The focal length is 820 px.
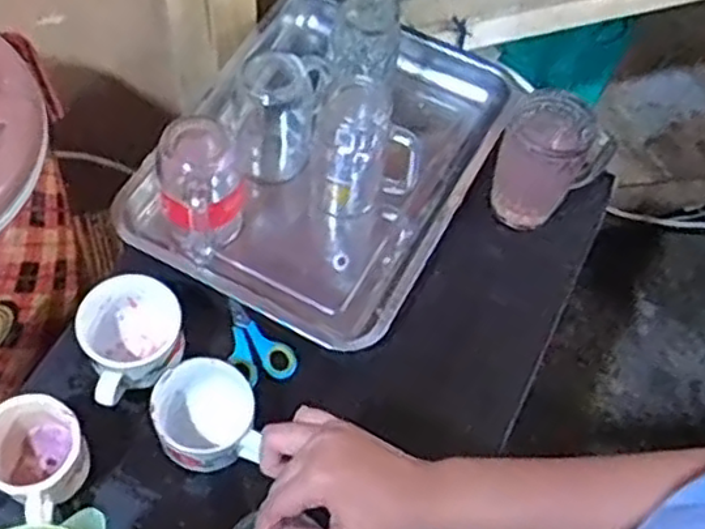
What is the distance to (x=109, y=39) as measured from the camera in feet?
3.032

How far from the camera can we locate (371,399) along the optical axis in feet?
2.452

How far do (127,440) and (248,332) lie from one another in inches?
5.66

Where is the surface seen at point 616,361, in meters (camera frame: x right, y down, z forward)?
(0.500, 0.186, 1.596)

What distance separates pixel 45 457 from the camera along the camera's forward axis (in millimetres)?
664

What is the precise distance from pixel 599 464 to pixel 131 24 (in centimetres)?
70.2

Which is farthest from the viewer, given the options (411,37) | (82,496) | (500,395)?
(411,37)

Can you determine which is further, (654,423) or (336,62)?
(654,423)

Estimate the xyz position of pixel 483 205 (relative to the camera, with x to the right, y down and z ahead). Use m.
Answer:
(0.129, -0.058, 0.832)

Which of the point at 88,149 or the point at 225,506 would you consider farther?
the point at 88,149

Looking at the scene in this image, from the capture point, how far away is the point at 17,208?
60.9 centimetres

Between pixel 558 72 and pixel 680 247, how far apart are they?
43.4 centimetres

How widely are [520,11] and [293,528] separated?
0.812m

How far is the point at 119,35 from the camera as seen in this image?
3.047ft

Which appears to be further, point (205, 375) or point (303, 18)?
point (303, 18)

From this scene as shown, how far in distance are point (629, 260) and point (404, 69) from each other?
994 mm

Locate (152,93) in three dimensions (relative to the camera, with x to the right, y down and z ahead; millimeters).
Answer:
(-243, -207, 988)

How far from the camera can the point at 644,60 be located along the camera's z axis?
174.9cm

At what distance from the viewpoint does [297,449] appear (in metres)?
0.534

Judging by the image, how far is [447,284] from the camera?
0.802 m

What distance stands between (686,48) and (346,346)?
1320mm

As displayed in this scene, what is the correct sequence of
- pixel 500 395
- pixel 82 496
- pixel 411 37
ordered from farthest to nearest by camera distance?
pixel 411 37, pixel 500 395, pixel 82 496

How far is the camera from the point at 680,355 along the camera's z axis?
1.625 m
